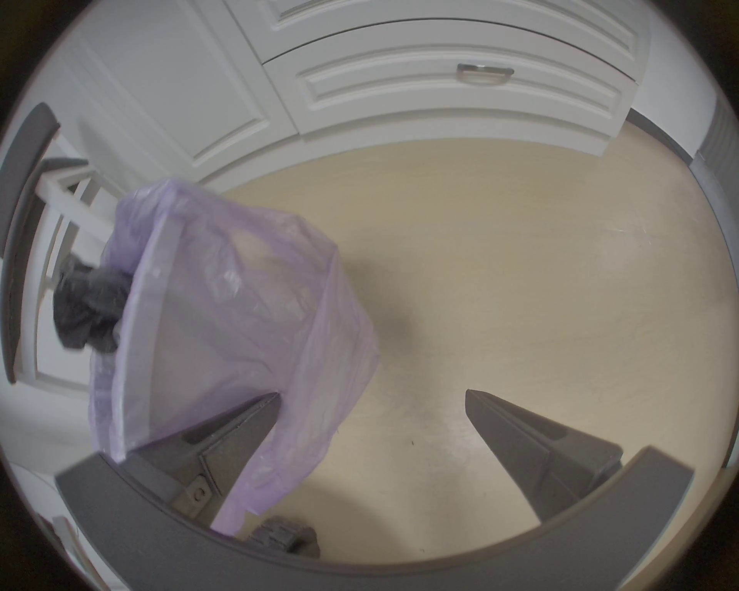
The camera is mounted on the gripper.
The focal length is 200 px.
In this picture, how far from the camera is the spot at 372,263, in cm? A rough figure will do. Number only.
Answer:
31
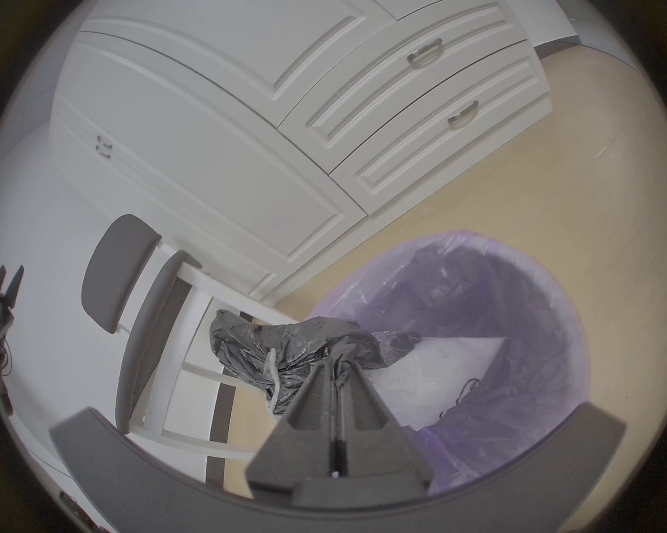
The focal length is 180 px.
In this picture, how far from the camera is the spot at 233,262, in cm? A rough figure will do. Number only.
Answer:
71
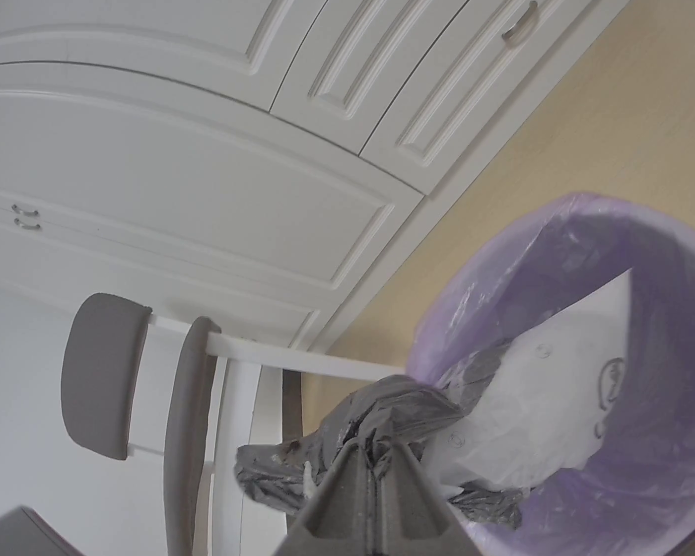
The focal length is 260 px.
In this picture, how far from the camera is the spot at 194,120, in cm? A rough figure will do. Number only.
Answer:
40
